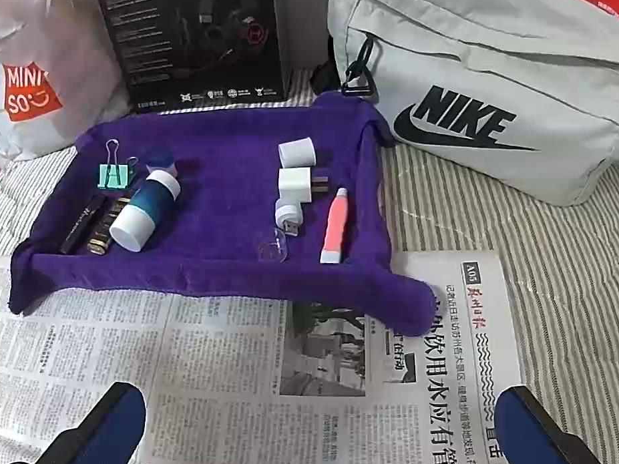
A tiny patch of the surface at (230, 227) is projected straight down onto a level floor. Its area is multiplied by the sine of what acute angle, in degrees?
About 89°
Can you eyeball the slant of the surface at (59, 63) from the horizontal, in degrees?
About 83°
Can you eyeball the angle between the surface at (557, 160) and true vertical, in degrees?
About 2°
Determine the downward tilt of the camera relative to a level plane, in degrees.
About 50°
